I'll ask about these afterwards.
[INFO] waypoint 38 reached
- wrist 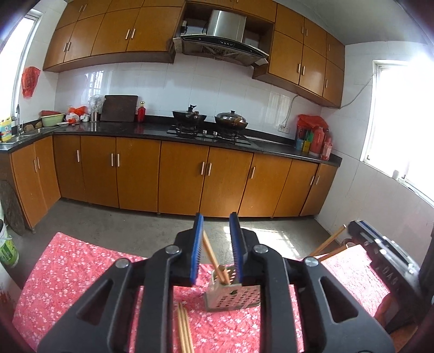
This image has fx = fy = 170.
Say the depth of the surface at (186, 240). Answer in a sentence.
Measured from the camera, the surface at (186, 240) is 0.3 feet away.
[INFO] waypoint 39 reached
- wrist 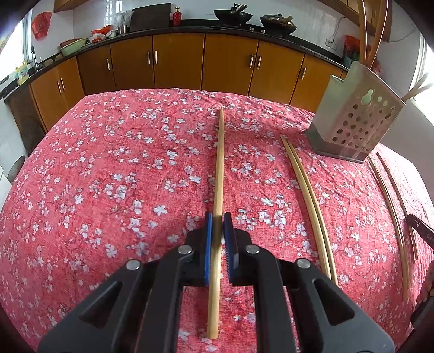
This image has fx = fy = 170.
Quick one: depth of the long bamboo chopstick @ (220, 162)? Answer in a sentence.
Along the camera's viewing axis, the long bamboo chopstick @ (220, 162) is 0.5 feet out.
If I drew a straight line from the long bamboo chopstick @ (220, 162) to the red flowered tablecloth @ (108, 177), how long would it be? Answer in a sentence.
The long bamboo chopstick @ (220, 162) and the red flowered tablecloth @ (108, 177) sit about 0.4 feet from each other.
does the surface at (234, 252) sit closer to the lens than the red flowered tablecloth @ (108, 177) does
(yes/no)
Yes
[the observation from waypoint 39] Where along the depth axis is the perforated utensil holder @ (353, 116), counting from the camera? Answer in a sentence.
The distance between the camera and the perforated utensil holder @ (353, 116) comes out to 0.5 feet.
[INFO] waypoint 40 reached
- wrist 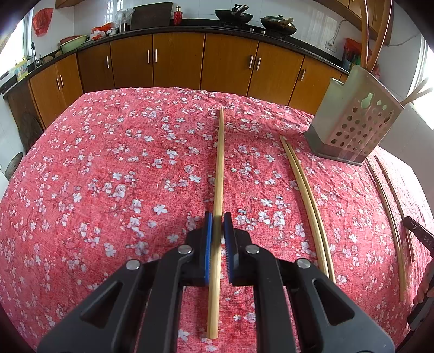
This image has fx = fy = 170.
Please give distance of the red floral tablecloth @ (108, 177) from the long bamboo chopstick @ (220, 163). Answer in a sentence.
The red floral tablecloth @ (108, 177) and the long bamboo chopstick @ (220, 163) sit about 0.4 feet from each other.
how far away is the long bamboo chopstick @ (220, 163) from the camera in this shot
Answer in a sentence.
The depth at the long bamboo chopstick @ (220, 163) is 0.5 feet.
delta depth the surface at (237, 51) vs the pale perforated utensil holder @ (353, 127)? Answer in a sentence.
The distance from the camera to the surface at (237, 51) exceeds that to the pale perforated utensil holder @ (353, 127) by 2.5 feet.
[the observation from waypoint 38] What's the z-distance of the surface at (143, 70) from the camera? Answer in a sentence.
The estimated depth of the surface at (143, 70) from the camera is 4.6 feet.
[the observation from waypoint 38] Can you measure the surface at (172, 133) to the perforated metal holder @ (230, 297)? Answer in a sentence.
As the crow flies, the surface at (172, 133) to the perforated metal holder @ (230, 297) is 4.0 feet.
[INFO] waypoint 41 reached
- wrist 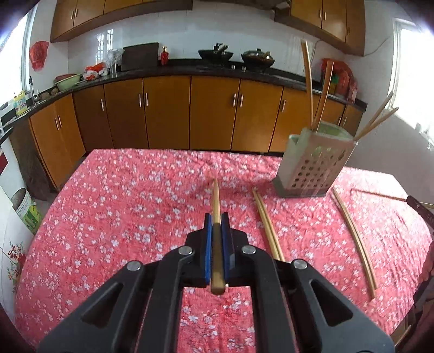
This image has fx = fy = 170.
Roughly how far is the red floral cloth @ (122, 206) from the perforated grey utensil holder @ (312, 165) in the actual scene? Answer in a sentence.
The estimated distance from the perforated grey utensil holder @ (312, 165) to the red floral cloth @ (122, 206) is 1.1 feet.
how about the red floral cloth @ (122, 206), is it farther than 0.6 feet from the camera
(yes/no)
Yes
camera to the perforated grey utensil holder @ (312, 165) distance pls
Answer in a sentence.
In camera coordinates, the perforated grey utensil holder @ (312, 165) has a depth of 0.8 feet.
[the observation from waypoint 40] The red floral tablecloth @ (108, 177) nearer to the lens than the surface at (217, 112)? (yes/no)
Yes
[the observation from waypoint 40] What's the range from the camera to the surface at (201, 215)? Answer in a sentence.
Measured from the camera, the surface at (201, 215) is 0.4 feet away.
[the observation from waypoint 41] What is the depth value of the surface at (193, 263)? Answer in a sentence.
From the lens, the surface at (193, 263) is about 0.2 feet away.
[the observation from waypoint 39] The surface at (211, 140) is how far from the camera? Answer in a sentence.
The range from the camera to the surface at (211, 140) is 0.6 feet.
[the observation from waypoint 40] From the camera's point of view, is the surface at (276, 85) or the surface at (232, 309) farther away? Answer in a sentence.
As for the surface at (232, 309) and the surface at (276, 85), the farther away is the surface at (276, 85).
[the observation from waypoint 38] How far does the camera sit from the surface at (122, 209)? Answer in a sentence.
The distance between the camera and the surface at (122, 209) comes out to 4.7 feet.
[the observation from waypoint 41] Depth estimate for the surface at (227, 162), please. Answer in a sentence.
The depth of the surface at (227, 162) is 1.2 feet.
